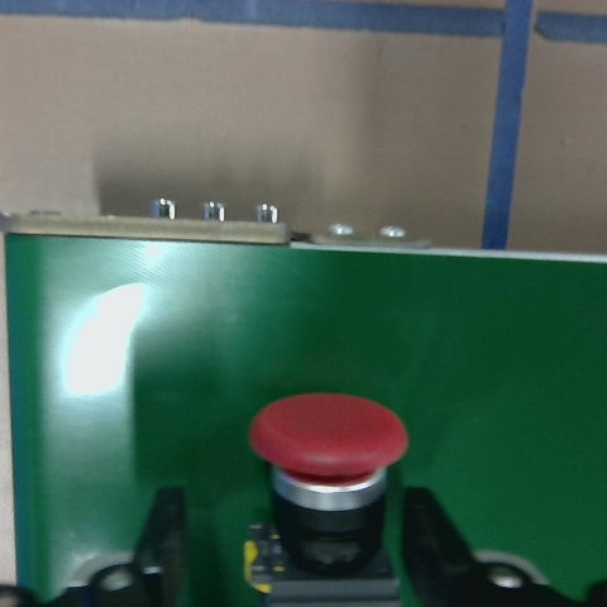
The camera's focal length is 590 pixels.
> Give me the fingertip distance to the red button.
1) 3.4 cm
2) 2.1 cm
1)
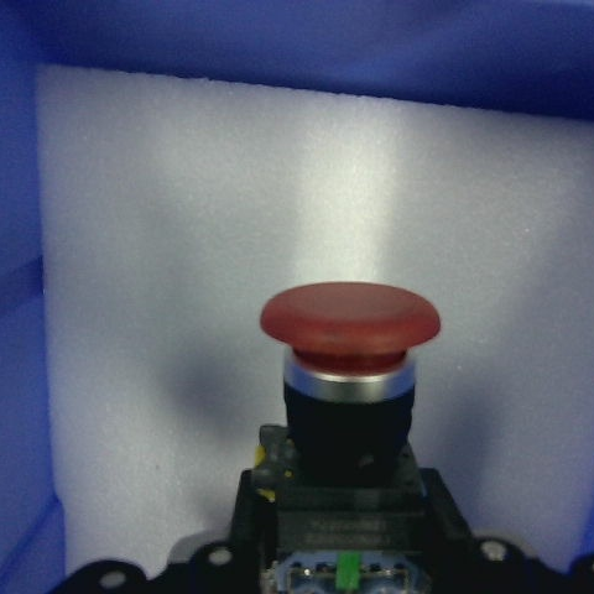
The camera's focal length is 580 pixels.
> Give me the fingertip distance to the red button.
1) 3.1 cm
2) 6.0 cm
2)
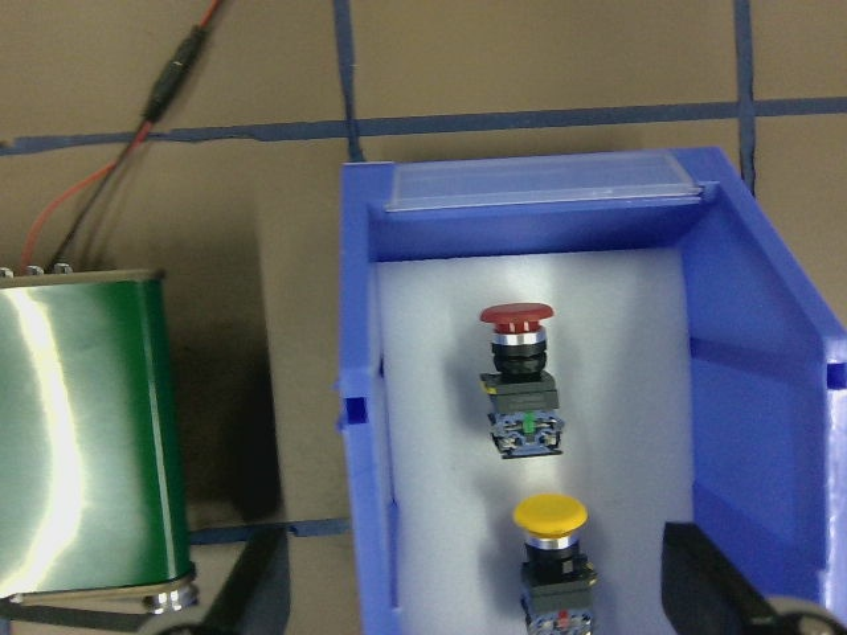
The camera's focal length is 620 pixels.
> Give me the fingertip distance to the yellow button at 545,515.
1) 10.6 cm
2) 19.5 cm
2)
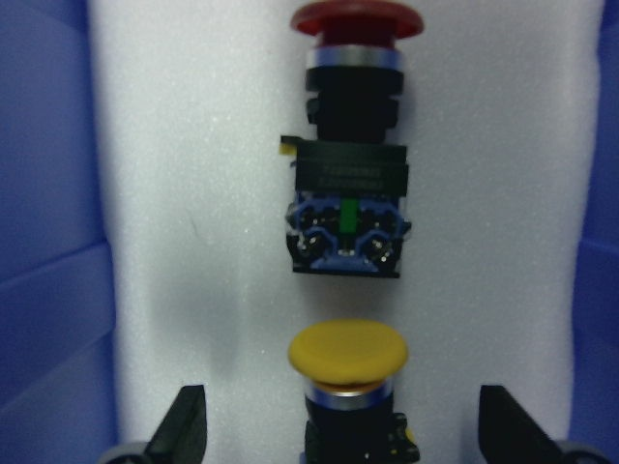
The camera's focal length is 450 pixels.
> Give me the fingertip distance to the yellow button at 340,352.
2.7 cm.
